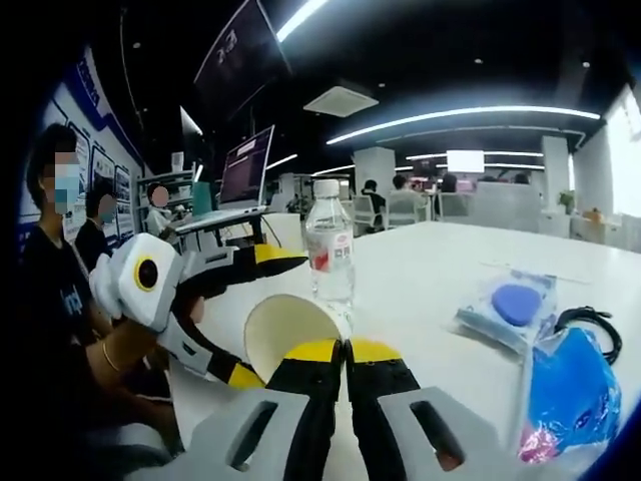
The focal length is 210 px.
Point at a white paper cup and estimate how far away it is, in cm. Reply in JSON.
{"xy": [285, 321], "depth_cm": 12.8}
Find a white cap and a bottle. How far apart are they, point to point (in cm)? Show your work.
White cap: pixel (328, 187), depth ≈ 25.6 cm
Bottle: pixel (328, 225), depth ≈ 25.5 cm
Offset across the image ≈ 4.8 cm
Depth offset = 25.6 - 25.5 = 0.1 cm
Total distance = √(offset across the image² + depth offset²) = √(4.8² + 0.1²) = 4.8 cm
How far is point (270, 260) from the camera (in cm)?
17.9
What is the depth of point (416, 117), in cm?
338.7
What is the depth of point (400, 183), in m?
3.29
